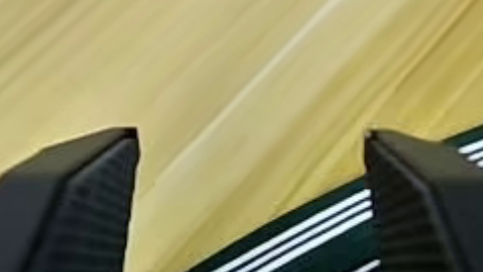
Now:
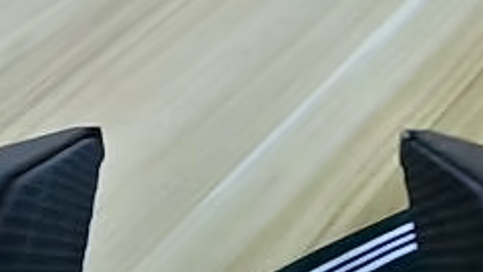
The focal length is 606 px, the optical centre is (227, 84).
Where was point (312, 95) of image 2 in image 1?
[283, 50]
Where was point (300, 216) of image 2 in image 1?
[269, 178]
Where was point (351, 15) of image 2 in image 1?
out of view
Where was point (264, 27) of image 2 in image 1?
out of view
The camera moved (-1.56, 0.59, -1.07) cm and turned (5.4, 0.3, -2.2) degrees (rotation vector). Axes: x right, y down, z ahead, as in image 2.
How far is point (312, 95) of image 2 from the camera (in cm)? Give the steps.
Match in image 1: (283, 50)
Lens distortion: small
Without the rotation = (283, 50) rotated by (-5.4, -0.3, 2.2) degrees = (280, 109)
Shift in x = 280 - 312 = -32 px
Pixels from centre = 280 - 227 = 53 px
Depth = (focal length * move right - pixels from centre * move ahead) / shift = (606 * (-1.56) - 53 * (-1.07)) / (-32) = (-945.36 - (-56.71)) / (-32) = -888.65 / (-32) = 27.8 cm
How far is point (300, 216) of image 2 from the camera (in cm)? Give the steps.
Match in image 1: (269, 178)
Lens distortion: small
Without the rotation = (269, 178) rotated by (-5.4, -0.3, 2.2) degrees = (262, 239)
Shift in x = 262 - 300 = -38 px
Pixels from centre = 262 - 227 = 35 px
Depth = (focal length * move right - pixels from centre * move ahead) / shift = (606 * (-1.56) - 35 * (-1.07)) / (-38) = (-945.36 - (-37.45)) / (-38) = -907.91 / (-38) = 23.9 cm
